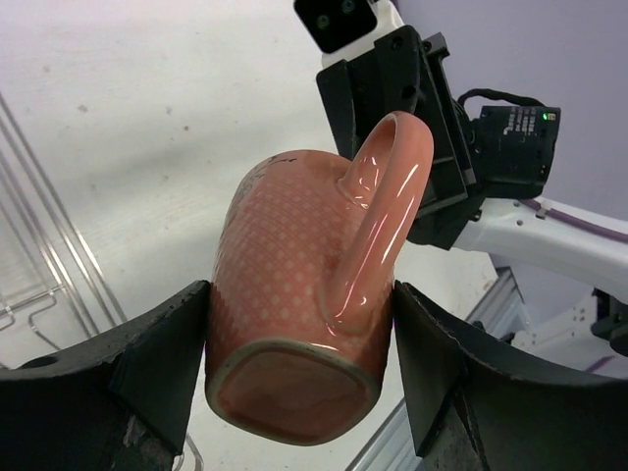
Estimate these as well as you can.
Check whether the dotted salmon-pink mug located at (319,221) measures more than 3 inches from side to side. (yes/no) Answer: no
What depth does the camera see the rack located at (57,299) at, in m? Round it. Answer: 0.35
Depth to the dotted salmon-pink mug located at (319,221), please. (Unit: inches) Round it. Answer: 5
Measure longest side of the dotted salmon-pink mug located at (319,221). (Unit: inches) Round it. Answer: 4
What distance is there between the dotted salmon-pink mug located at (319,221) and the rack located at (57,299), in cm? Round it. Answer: 33
